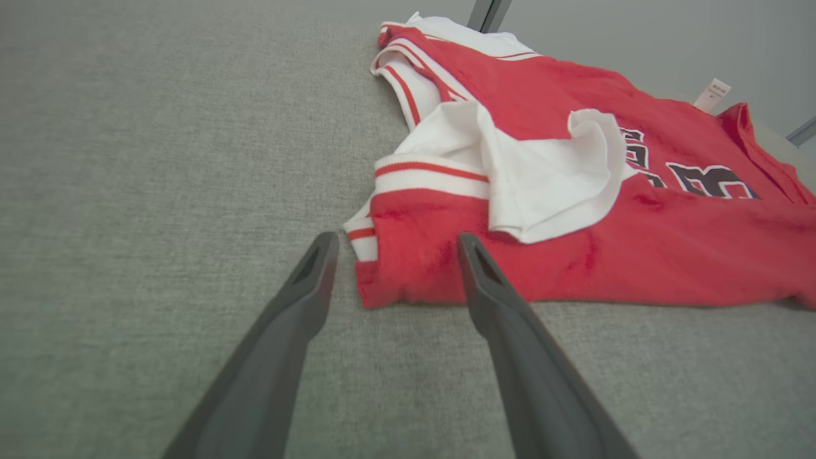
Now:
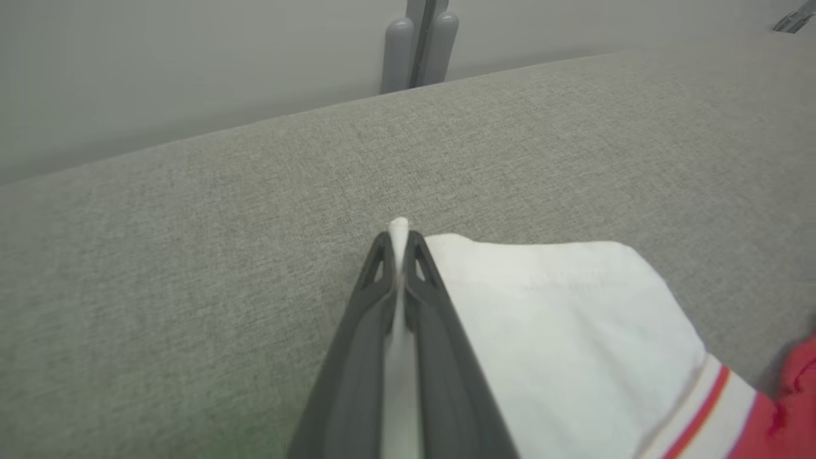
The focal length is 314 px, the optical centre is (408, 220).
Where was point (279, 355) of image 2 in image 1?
[370, 43]
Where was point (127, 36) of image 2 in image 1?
out of view
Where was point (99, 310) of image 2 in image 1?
[300, 17]
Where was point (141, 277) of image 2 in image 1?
[319, 17]
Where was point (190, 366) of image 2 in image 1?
[335, 34]
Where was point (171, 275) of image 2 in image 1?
[331, 20]
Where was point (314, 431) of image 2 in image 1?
on the gripper
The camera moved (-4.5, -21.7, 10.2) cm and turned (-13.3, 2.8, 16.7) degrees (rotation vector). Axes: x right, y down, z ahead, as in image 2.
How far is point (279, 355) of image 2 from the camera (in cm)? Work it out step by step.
Match in image 1: (370, 43)
Lens distortion: small
Without the rotation = (370, 43) rotated by (13.3, -2.8, -16.7) degrees = (275, -46)
Disparity in y = -46 - 355 = -401 px
Pixels from centre = -46 - 220 = -266 px
Depth = (focal length × move down - pixels from centre × move ahead) / disparity = (314 × (-21.7) - (-266) × 10.2) / (-401) = (-6813.8 - (-2713.2)) / (-401) = -4100.6 / (-401) = 10.2 cm
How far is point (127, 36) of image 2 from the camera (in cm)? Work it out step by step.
Match in image 1: out of view, so can't triangulate
Estimated depth ≈ 29.7 cm
